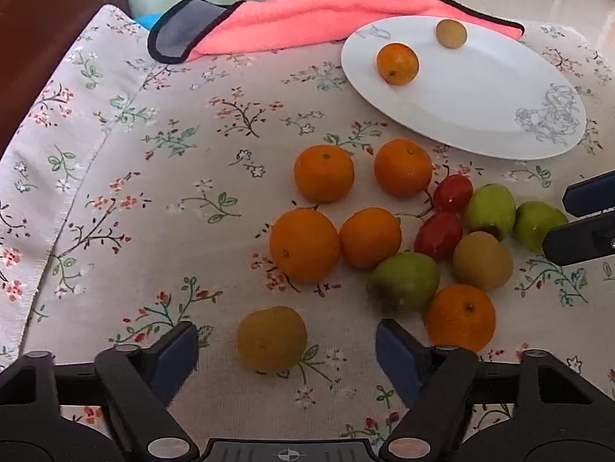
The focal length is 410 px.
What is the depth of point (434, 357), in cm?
9.9
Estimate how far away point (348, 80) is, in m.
0.275
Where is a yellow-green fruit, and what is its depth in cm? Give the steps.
Location: (272, 336)
Opposite edges: (237, 348), (305, 332)
Span in the image = √((305 − 237)² + (348 − 332)²) = 70 px
Real span ≈ 2.9 cm
Distance = focal length × real span / span in the image = 410 × 2.9 / 70 = 17.0 cm
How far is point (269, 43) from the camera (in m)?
0.332
